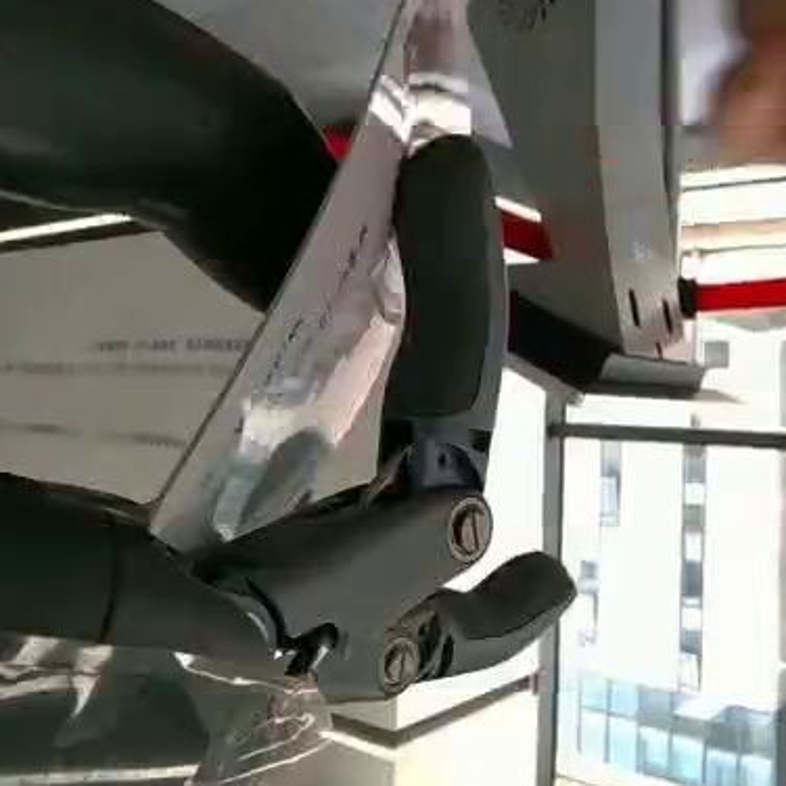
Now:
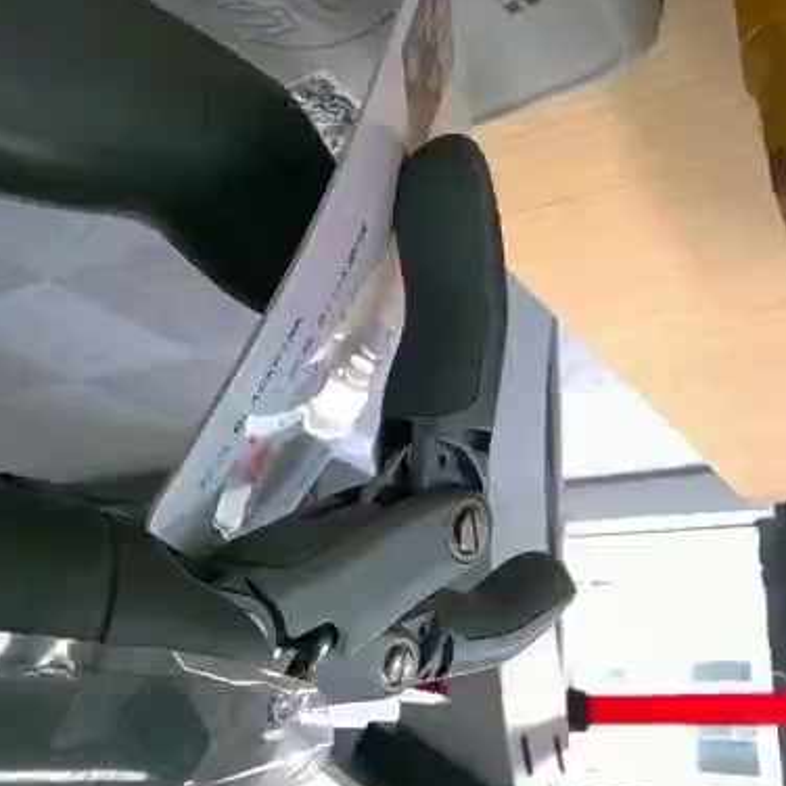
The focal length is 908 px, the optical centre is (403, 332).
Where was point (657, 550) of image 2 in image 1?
[774, 201]
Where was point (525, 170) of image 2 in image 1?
out of view
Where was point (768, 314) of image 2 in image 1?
out of view
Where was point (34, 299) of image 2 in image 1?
out of view
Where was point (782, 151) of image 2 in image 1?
out of view
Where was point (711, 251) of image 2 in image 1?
out of view
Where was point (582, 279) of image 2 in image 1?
out of view
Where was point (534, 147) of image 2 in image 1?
out of view
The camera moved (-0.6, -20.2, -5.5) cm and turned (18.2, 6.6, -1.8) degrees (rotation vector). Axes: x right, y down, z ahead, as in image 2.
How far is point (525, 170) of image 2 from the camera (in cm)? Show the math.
Same point in image 1: out of view, so can't triangulate
Depth ≈ 24.7 cm
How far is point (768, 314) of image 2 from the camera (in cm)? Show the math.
Same point in image 1: out of view, so can't triangulate
Depth ≈ 31.9 cm
